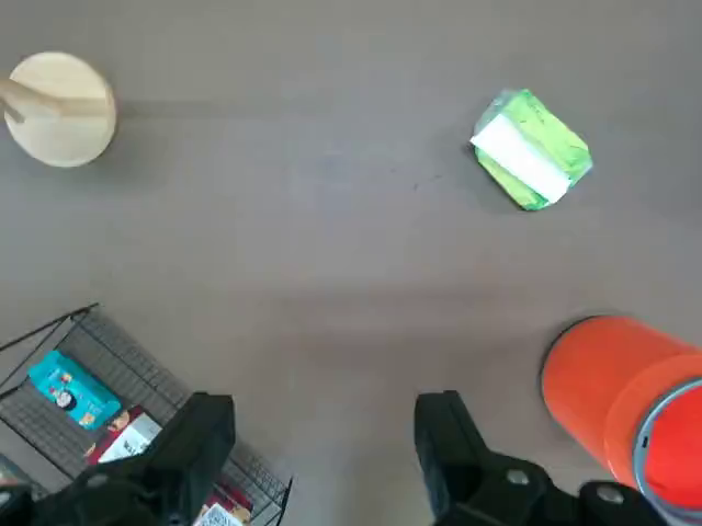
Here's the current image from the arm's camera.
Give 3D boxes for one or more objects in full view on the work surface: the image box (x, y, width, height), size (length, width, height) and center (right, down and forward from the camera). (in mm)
1. green white package: [471, 90, 121, 120], [145, 108, 60], [226, -147, 549] mm

